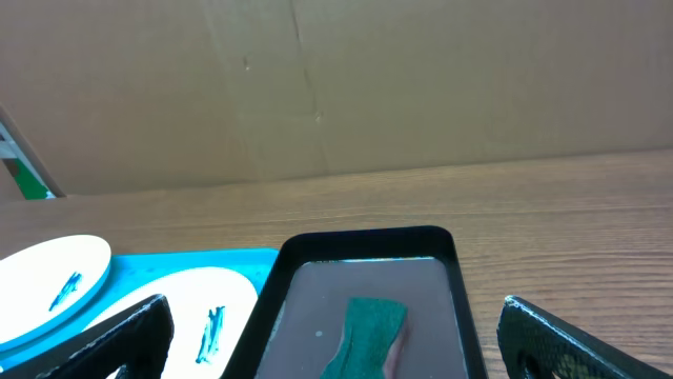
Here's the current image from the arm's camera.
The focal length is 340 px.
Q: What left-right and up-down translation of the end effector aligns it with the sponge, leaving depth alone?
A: About 2.7 cm right and 14.9 cm down.
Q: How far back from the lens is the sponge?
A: That's 27.5 cm.
